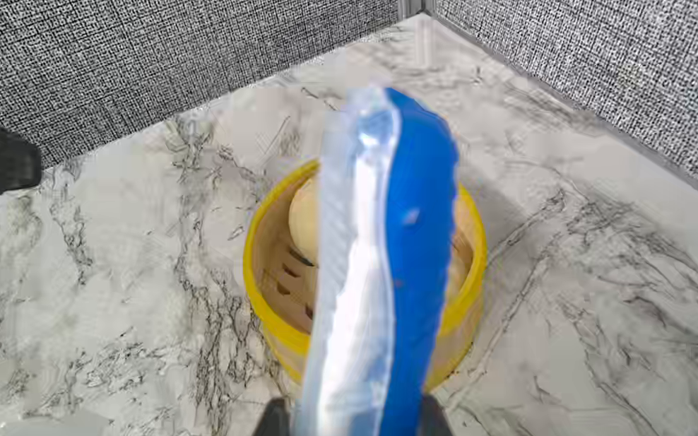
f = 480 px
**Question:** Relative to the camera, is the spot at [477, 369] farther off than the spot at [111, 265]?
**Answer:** no

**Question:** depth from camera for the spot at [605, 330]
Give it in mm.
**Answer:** 329 mm

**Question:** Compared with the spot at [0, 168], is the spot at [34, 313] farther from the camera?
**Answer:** yes

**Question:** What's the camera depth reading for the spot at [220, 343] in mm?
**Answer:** 365 mm

